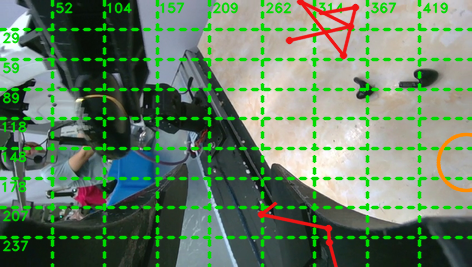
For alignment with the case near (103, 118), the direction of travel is left.
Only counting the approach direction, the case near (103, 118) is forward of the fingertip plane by 0.5cm.
